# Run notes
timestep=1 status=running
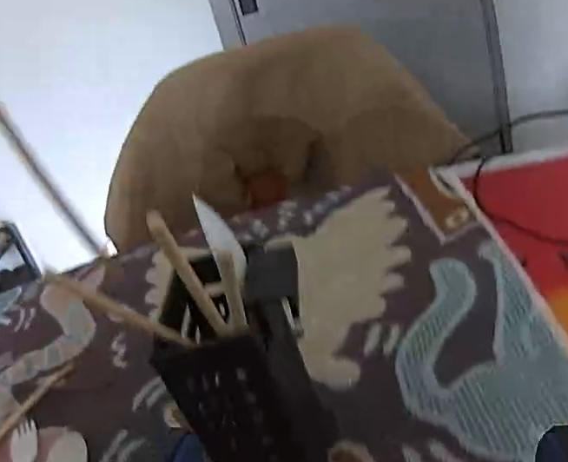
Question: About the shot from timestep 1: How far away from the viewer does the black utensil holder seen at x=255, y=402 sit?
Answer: Approx. 21.6 cm

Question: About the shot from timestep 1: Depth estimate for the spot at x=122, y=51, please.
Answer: Approx. 168.3 cm

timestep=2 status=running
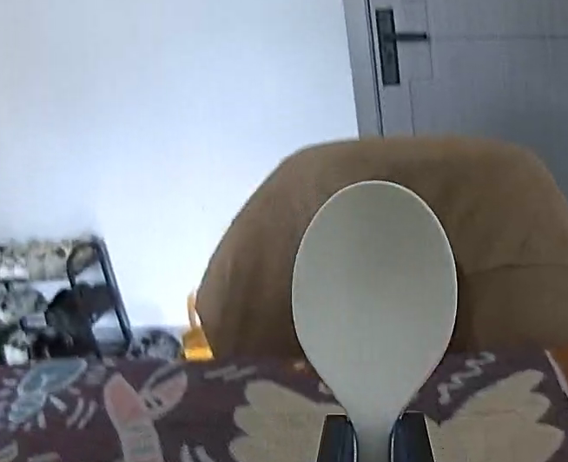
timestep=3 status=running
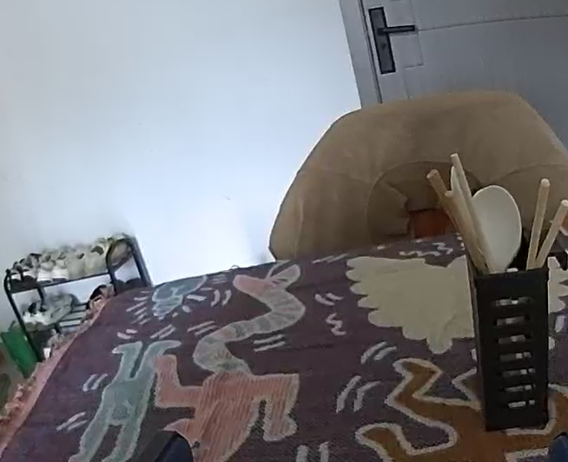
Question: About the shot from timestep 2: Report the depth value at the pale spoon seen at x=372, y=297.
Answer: Approx. 11.9 cm

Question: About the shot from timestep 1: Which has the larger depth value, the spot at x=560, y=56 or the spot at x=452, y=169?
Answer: The spot at x=560, y=56

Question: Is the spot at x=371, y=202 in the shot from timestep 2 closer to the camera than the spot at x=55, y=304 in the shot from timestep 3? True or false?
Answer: True

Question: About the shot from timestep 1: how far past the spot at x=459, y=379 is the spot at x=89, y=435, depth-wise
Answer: Approx. 6.0 cm

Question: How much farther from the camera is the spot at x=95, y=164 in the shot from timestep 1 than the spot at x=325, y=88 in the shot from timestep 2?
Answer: 25.6 cm

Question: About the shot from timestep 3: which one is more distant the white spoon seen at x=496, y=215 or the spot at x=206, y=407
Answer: The spot at x=206, y=407

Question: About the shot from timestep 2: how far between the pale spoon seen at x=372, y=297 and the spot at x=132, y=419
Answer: Approx. 40.5 cm

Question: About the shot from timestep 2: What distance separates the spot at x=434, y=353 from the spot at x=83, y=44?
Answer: Approx. 193.7 cm

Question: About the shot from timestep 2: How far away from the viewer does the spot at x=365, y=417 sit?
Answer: Approx. 11.0 cm

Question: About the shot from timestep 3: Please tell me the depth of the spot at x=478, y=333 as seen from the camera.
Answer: Approx. 32.0 cm

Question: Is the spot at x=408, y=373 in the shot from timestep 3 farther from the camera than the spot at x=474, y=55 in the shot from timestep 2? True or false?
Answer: False

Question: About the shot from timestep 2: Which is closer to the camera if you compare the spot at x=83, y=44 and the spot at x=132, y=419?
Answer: The spot at x=132, y=419

